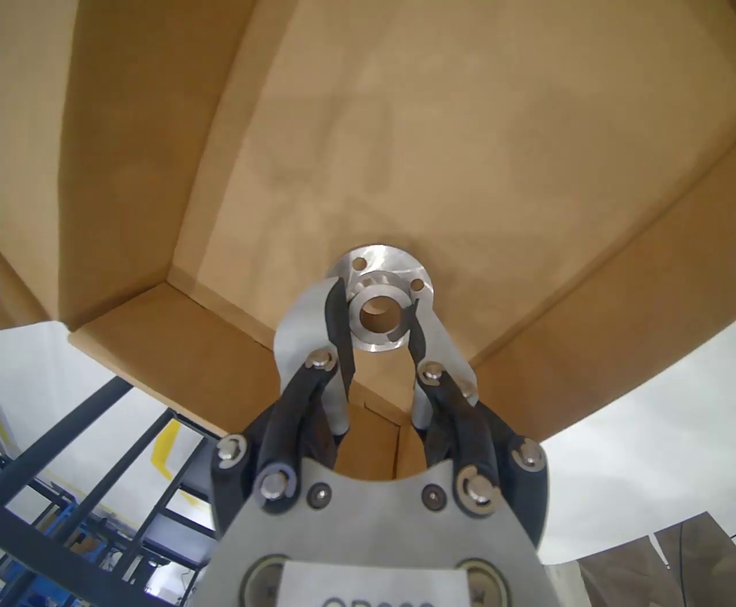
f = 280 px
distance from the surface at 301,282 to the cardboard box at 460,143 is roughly 4 inches
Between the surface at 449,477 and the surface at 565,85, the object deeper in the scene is the surface at 565,85.
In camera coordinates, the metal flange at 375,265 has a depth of 5 inches.
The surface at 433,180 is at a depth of 5 inches.
